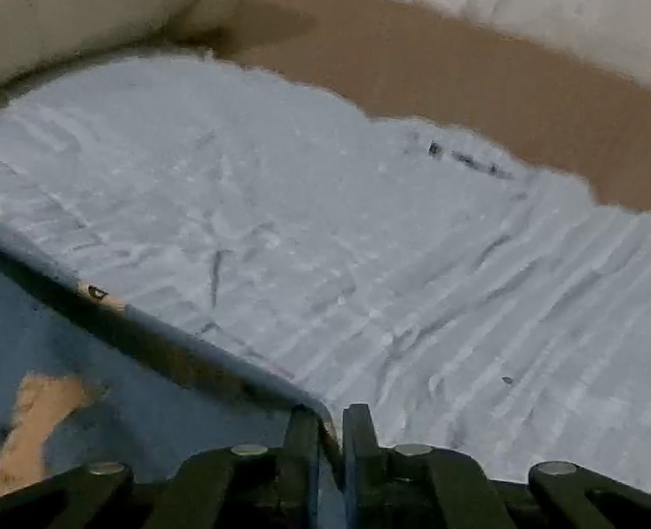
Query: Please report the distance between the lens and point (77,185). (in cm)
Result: 46.2 cm.
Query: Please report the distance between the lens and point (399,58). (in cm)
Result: 99.7 cm.
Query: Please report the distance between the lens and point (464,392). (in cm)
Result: 31.6 cm.
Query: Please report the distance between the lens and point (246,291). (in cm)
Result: 37.2 cm.
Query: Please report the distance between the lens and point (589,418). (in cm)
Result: 29.8 cm.
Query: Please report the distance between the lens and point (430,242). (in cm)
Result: 42.8 cm.
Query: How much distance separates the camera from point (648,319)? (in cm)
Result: 36.3 cm.
